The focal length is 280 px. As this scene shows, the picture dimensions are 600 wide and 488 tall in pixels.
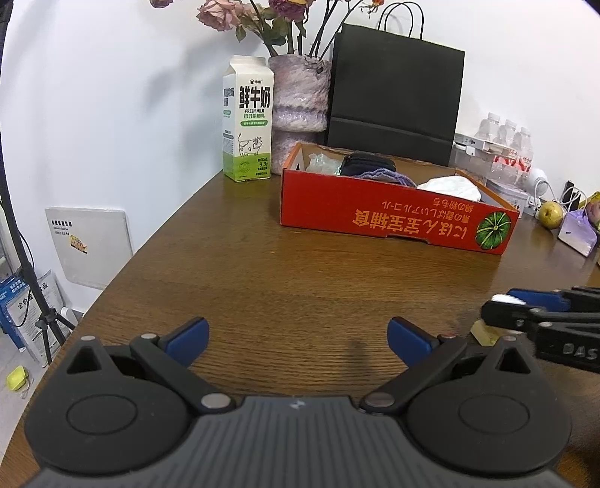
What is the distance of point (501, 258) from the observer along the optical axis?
1.074 ft

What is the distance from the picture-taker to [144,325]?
184 millimetres

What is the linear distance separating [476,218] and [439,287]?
127 mm

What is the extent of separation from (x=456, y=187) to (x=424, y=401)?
1.253ft

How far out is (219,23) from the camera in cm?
30.7

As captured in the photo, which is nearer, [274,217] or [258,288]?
[258,288]

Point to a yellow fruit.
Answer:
(550, 215)

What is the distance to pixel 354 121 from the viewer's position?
48.4cm

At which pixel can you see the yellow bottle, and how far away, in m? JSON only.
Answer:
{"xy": [484, 332], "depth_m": 0.183}

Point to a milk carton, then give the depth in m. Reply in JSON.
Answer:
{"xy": [248, 120], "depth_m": 0.443}

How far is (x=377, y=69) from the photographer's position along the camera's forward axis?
17.04 inches

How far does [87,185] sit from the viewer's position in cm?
67.9

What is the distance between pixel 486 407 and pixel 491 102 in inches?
30.26

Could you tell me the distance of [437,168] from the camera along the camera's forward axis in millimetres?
493

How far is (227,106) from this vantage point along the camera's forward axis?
1.455 feet

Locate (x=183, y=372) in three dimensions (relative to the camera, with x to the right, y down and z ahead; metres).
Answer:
(-0.033, 0.035, 0.070)

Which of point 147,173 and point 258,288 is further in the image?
point 147,173

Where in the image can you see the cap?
[508,299]

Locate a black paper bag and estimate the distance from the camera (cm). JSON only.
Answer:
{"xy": [394, 101], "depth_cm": 45.9}

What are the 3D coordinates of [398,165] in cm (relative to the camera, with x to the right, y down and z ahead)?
(19.3, -16.3, 50.2)

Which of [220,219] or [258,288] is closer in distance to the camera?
[258,288]

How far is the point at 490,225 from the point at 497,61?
53.4 cm
